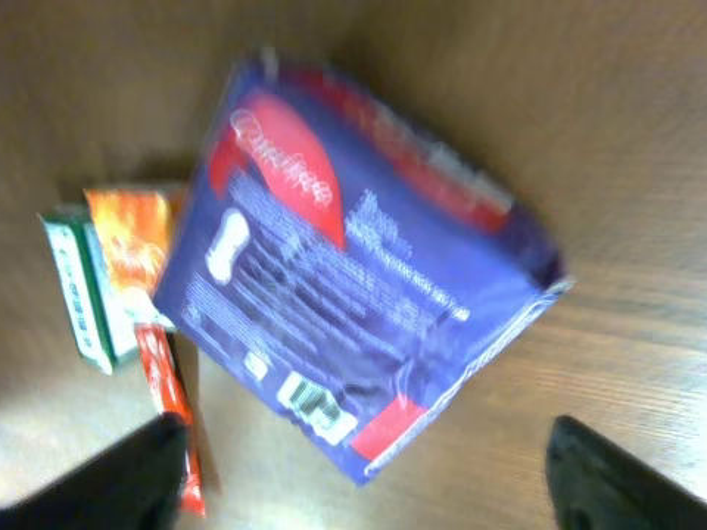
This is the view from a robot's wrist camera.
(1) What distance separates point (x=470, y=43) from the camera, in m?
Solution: 0.167 m
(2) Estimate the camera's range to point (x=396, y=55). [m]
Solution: 0.180 m
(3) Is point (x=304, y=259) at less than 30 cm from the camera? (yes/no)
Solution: yes
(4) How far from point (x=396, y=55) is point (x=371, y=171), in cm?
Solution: 6.4 cm
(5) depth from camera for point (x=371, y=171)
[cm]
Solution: 14.3 cm
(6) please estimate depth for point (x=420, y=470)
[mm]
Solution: 248 mm
